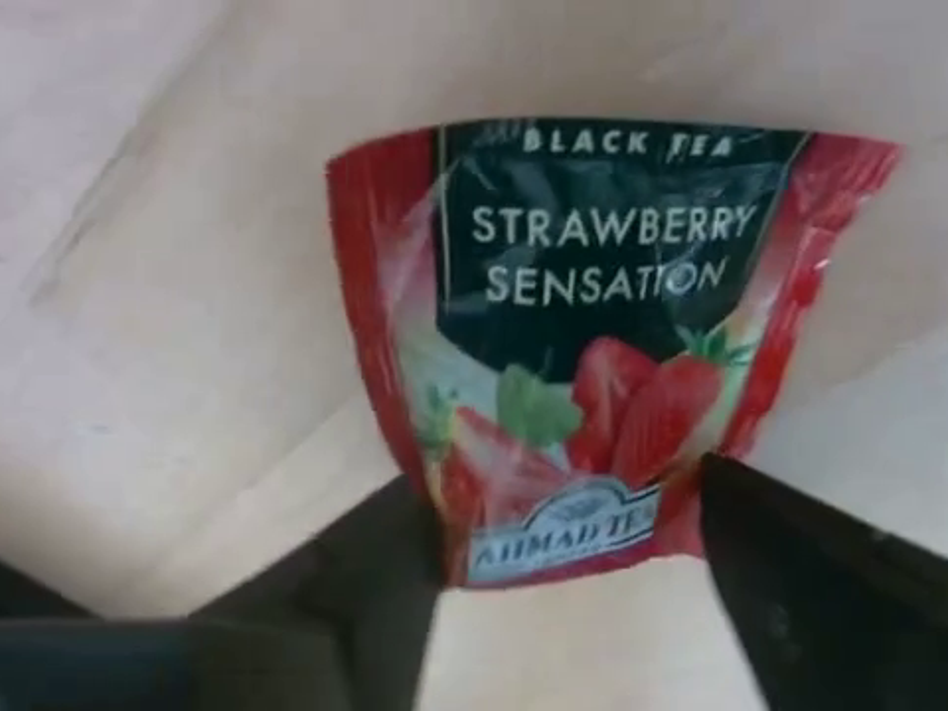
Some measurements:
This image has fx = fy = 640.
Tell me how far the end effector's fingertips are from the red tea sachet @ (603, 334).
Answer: 4.6 centimetres.
